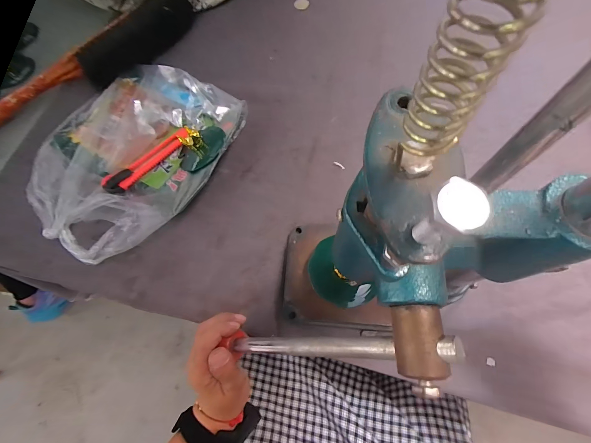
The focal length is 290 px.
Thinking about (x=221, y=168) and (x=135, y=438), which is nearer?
(x=221, y=168)

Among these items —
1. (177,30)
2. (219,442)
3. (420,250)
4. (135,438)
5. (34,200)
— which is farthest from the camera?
(135,438)

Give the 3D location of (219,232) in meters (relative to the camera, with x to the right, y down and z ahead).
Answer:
(-0.098, 0.015, 0.379)

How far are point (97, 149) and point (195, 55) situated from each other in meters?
0.256

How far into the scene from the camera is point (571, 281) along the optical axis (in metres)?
0.336

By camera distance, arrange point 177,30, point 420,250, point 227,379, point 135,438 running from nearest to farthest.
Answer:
point 420,250 → point 227,379 → point 177,30 → point 135,438

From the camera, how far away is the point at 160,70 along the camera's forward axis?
0.427 meters

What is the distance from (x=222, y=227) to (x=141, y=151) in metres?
0.160

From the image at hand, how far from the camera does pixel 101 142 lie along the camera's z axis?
1.322 ft

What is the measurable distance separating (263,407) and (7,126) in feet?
1.843

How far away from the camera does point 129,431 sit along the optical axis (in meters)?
0.989

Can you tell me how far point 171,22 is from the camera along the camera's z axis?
510 millimetres

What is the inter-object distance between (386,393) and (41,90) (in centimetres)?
72.8

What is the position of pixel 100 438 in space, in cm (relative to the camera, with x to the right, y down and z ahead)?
(-68.7, 76.4, 102.6)

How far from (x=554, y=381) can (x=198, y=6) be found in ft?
2.406

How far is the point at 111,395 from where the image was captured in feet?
3.564

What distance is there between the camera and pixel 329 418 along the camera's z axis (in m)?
0.426

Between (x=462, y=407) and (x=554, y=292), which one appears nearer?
(x=554, y=292)

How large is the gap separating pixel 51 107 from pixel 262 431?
60.0 cm

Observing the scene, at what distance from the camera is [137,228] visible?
1.174 ft

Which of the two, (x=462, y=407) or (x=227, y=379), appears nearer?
(x=227, y=379)

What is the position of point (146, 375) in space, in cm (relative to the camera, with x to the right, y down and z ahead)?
(-59.4, 61.1, 115.8)

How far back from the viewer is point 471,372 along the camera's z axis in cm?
31.0
